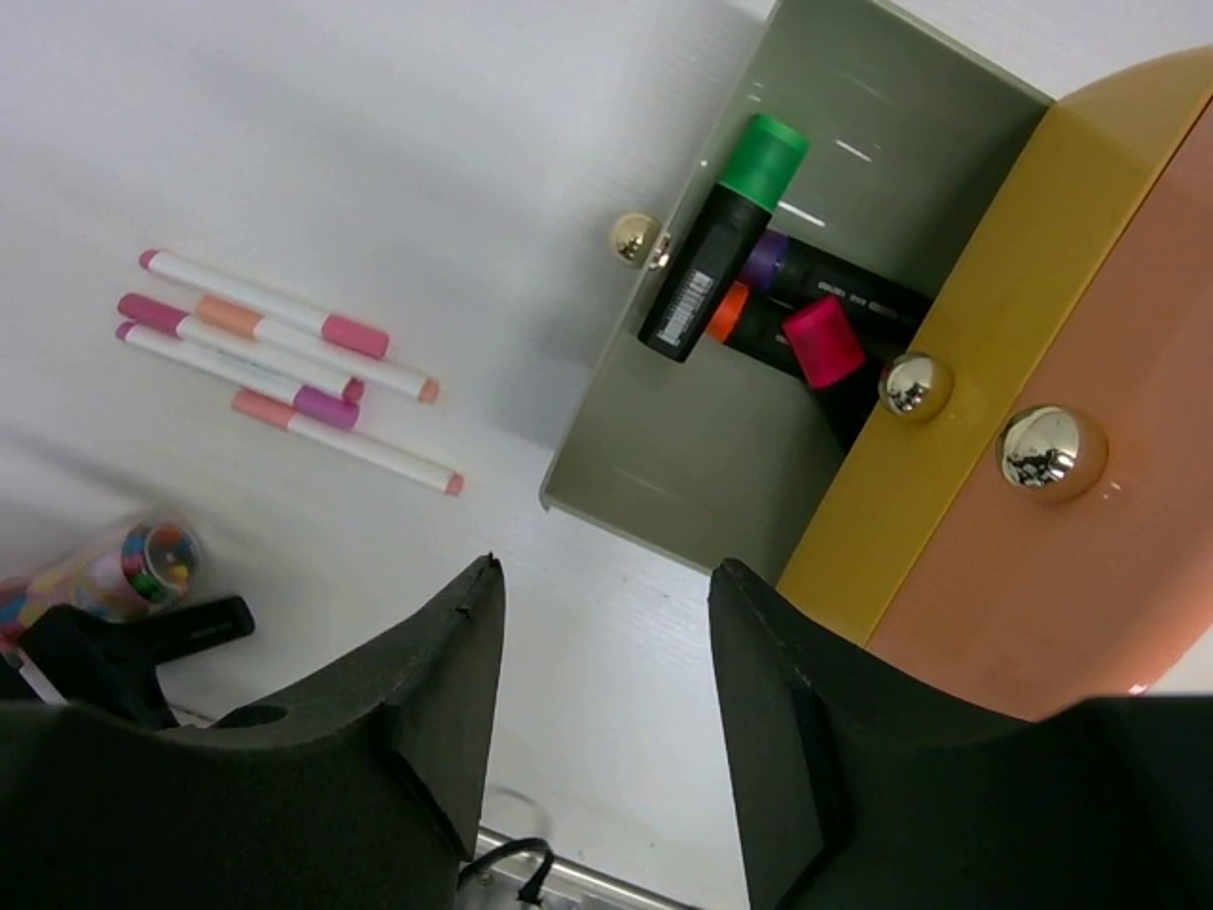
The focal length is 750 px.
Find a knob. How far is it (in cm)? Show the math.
Pixel: (1050, 450)
Edge pixels: (1031, 493), (1072, 411)
Span in pixels = sqrt((1072 - 1031)^2 + (493 - 411)^2) = 92 px
Real span ≈ 2.0 cm
Depth = focal length * real span / span in pixels = 750 * 2.0 / 92 = 16.3 cm
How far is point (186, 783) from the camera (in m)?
0.04
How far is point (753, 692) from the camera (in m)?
0.10
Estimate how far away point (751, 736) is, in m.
0.11
